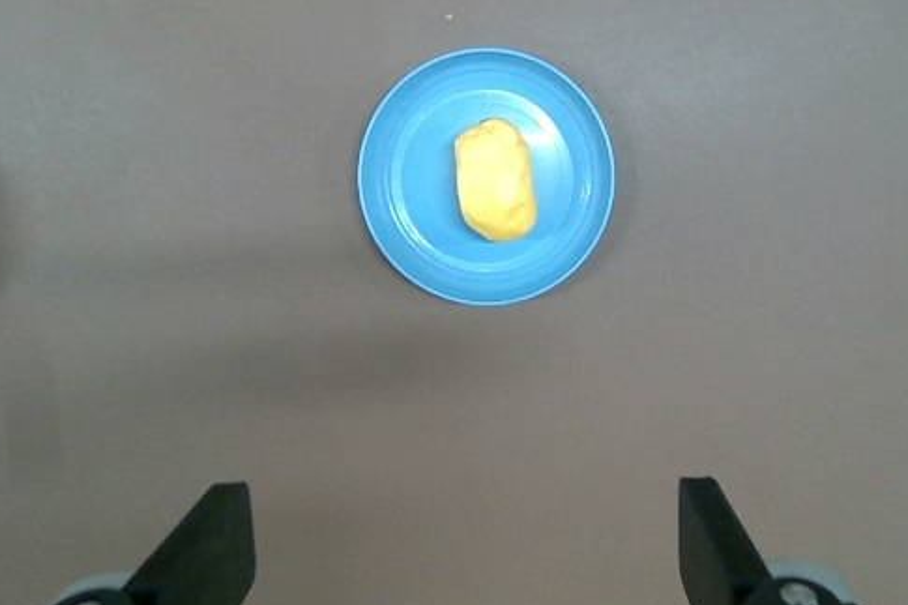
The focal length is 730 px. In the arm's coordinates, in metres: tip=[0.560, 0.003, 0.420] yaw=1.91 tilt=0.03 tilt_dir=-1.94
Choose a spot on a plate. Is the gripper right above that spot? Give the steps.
Plate: at (461, 88)
Spot straight below the gripper: (505, 252)
Error right in the picture ≈ -0.033 m
Error up in the picture ≈ 0.127 m
Picture right, in the arm's axes = (cos(yaw), sin(yaw)) = (cos(1.91), sin(1.91)) = (-0.333, 0.943)
Picture up, in the arm's axes = (-sin(yaw), cos(yaw)) = (-0.943, -0.333)
Move = error right × picture right + error up × picture up = -0.033 × (-0.333, 0.943) + 0.127 × (-0.943, -0.333) = (-0.109, -0.073) m
New position = tip + move = (0.560, 0.003) + (-0.109, -0.073) = (0.451, -0.070) m
Distance to move = √((-0.109)² + (-0.073)²) = 0.131 m
Lined up (within 0.02 m)? 0.131 ≥ 0.02, so no
